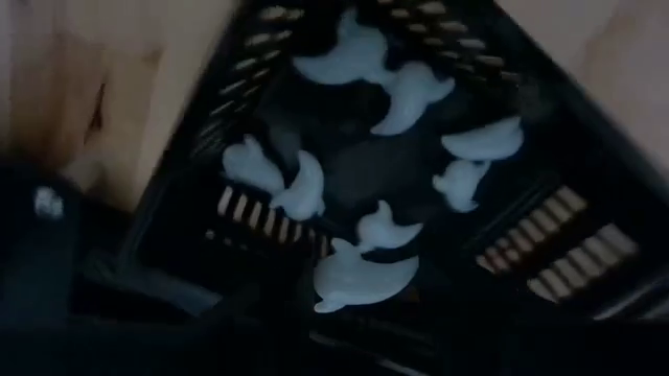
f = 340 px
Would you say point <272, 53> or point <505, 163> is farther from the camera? Point <505, 163>.
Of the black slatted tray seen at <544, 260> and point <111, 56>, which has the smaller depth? Point <111, 56>.
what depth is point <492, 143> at 12.7 cm.
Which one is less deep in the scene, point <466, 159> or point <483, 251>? Point <466, 159>.
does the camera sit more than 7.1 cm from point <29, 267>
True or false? True.
